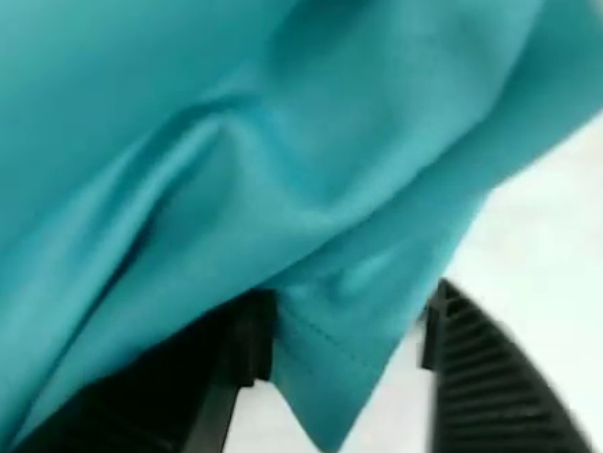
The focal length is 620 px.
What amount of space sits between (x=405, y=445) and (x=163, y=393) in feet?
0.241

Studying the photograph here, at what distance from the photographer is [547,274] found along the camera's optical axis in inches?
4.89

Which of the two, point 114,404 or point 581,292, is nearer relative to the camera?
point 114,404

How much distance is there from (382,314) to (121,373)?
5.0 centimetres

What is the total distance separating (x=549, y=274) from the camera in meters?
0.124

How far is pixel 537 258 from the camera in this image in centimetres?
12.2

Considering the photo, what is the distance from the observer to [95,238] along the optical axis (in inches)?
4.44

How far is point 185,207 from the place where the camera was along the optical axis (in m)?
0.113

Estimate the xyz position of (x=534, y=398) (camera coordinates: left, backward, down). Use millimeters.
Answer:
(-35, -95, 26)

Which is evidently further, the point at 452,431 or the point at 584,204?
the point at 584,204

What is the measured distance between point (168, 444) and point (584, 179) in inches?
3.28

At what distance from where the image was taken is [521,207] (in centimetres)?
11.5

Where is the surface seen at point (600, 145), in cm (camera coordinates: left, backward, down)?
(-5.2, -11.0, -1.4)

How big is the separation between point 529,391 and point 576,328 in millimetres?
44

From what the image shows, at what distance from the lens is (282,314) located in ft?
0.417

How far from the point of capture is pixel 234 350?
116 mm

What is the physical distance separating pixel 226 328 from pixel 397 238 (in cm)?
3.7

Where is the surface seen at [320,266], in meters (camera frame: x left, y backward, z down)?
(-0.004, -0.125, 0.008)

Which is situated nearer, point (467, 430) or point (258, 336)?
point (467, 430)

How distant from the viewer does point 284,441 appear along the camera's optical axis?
14.4 cm

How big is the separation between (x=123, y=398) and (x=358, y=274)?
2.01 inches
